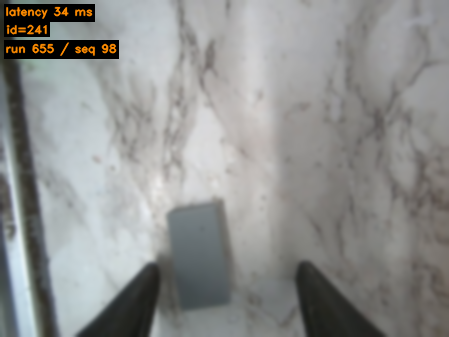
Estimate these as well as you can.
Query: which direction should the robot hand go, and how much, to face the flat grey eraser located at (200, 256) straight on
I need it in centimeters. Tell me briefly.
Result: The offset is 1.1 centimetres left and 1.3 centimetres up.
